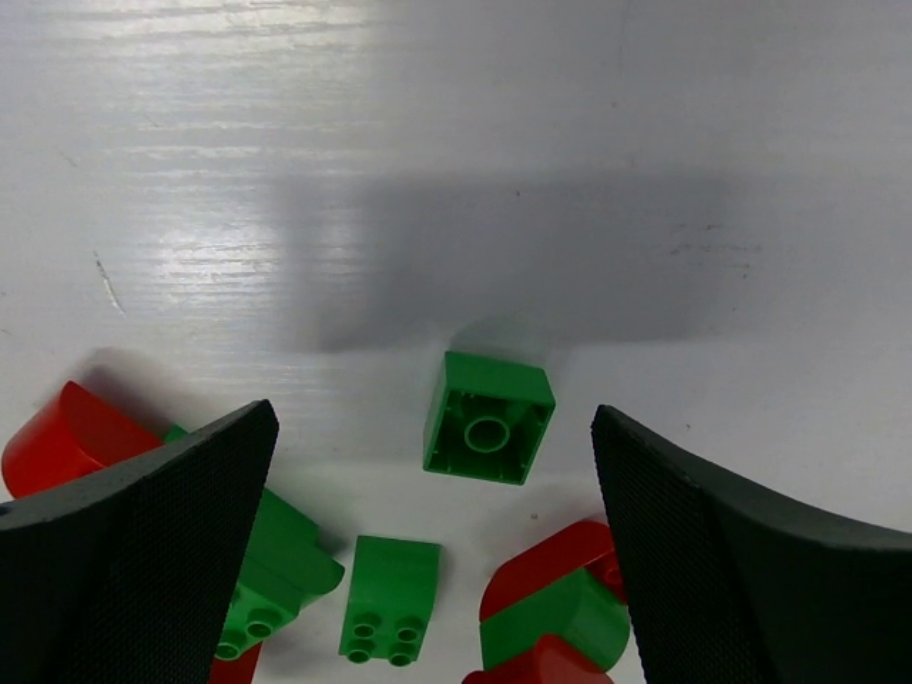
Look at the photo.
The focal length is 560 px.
left or right from the gripper to the green lego at pixel (492, 406)	right
forward gap from the jaw tips along the gripper's pointing direction to the green lego at pixel (492, 406)	0.7 cm
the small green brick at pixel (574, 609) lateral displacement relative to the gripper	right by 4.7 cm
gap fingertips the red lego at pixel (584, 545)	9.0 cm
